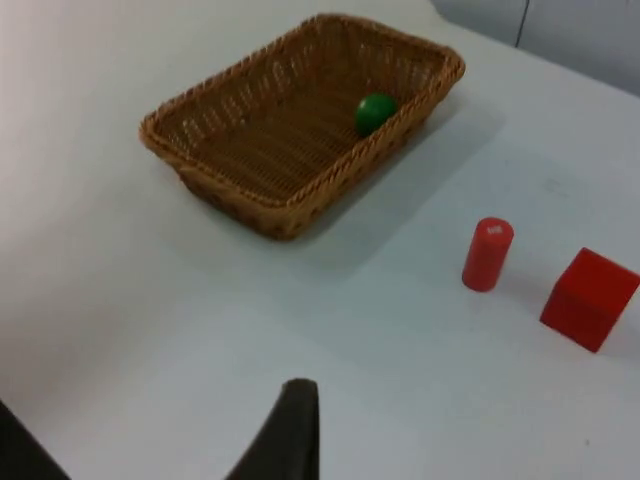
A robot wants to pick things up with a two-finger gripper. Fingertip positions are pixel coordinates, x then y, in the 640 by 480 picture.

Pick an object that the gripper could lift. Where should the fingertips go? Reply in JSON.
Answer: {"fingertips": [[456, 246], [518, 264]]}

